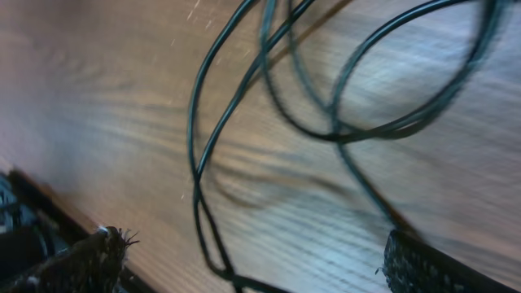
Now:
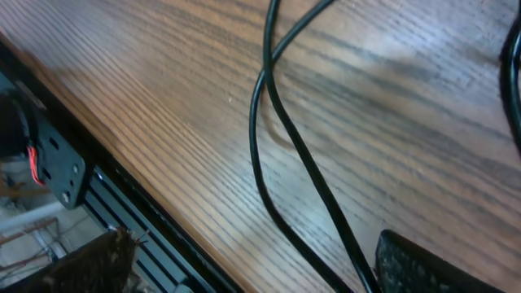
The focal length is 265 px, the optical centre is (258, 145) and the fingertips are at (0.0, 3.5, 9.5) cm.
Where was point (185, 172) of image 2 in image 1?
[166, 259]
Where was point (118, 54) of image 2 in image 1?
[104, 177]
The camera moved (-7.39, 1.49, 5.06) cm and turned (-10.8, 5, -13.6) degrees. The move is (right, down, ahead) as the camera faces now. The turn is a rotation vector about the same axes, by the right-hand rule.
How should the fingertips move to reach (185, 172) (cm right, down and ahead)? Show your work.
Match in image 1: (166, 259)
Lens distortion: small
With the camera's turn undone = (166, 259) rotated by (10.8, -5, 13.6) degrees = (127, 181)
Parallax in x = 127 - 185 = -58 px
Pixels from centre = 127 - 258 = -131 px
Depth = (focal length * move right - pixels from centre * move ahead) / parallax = (265 * (-7.39) - (-131) * 5.06) / (-58) = (-1958.35 - (-662.86)) / (-58) = -1295.49 / (-58) = 22.3 cm
Right of the camera = (x - centre x) * depth / focal length = (185 - 258) * 22.3 / 265 = -6.1 cm
Down from the camera = (y - centre y) * depth / focal length = (172 - 145) * 22.3 / 265 = 2.3 cm
From the fingertips = (right, down, depth) - fingertips = (-6.1, 2.3, 22.3) - (0.0, 3.5, 9.5) = (-6.1, -1.2, 12.8) cm
Would the fingertips close on that exact spot? no
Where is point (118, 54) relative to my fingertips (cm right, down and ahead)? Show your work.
Match in image 1: (104, 177)
Lens distortion: small
With the camera's turn undone = (104, 177) rotated by (10.8, -5, 13.6) degrees = (73, 85)
Parallax in x = 73 - 118 = -45 px
Pixels from centre = 73 - 258 = -185 px
Depth = (focal length * move right - pixels from centre * move ahead) / parallax = (265 * (-7.39) - (-185) * 5.06) / (-45) = (-1958.35 - (-936.1)) / (-45) = -1022.25 / (-45) = 22.7 cm
Right of the camera = (x - centre x) * depth / focal length = (118 - 258) * 22.7 / 265 = -12.0 cm
Down from the camera = (y - centre y) * depth / focal length = (54 - 145) * 22.7 / 265 = -7.8 cm
From the fingertips = (right, down, depth) - fingertips = (-12.0, -7.8, 22.7) - (0.0, 3.5, 9.5) = (-12.0, -11.3, 13.2) cm
Would the fingertips close on that exact spot? no
